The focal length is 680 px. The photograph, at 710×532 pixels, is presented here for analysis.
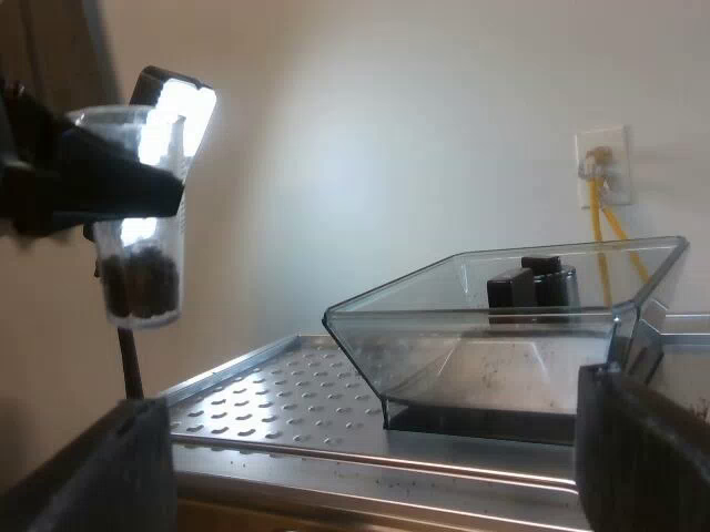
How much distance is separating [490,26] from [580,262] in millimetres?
812

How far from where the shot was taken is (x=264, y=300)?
1390mm

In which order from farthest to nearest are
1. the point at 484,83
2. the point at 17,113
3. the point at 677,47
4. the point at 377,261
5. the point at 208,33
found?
1. the point at 208,33
2. the point at 377,261
3. the point at 484,83
4. the point at 677,47
5. the point at 17,113

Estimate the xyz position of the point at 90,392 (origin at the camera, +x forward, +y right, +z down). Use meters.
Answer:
(1.729, -0.695, 0.290)

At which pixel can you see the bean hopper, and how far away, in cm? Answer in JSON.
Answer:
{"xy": [499, 333], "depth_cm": 26.5}

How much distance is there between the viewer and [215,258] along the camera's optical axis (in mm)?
1436

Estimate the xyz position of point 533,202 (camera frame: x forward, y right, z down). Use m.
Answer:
(1.088, 0.269, -0.122)

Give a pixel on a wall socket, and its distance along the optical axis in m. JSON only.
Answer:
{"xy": [602, 166], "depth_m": 1.024}

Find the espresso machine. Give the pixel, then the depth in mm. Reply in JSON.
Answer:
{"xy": [277, 454], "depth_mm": 299}

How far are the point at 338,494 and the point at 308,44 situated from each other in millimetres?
1125

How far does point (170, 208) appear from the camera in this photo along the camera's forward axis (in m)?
0.341

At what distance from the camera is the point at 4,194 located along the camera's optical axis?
279mm

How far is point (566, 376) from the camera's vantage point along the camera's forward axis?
258 mm

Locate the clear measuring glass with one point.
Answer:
(141, 237)

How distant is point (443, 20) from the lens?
3.661 ft

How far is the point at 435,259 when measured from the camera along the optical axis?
46.85 inches

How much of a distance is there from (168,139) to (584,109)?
2.770 feet

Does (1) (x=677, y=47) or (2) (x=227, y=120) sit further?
(2) (x=227, y=120)

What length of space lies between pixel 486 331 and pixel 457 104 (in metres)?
0.918

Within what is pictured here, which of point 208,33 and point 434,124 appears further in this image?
point 208,33

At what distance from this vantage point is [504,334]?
264 millimetres
